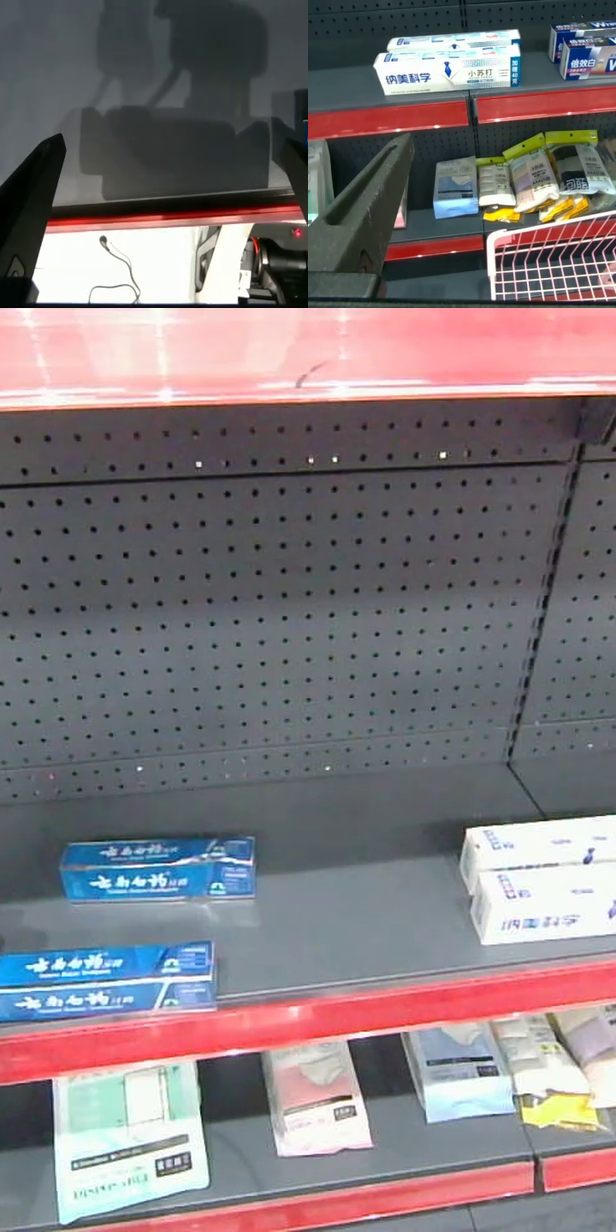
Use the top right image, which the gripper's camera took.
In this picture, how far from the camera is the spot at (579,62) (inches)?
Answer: 16.6 in
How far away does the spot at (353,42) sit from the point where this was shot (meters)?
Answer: 0.658 m
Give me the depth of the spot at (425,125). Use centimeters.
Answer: 44.6 cm
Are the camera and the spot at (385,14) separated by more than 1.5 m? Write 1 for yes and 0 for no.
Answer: 0
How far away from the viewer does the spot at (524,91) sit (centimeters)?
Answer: 42.8 cm
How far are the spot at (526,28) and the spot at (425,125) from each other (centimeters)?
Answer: 37.1 cm
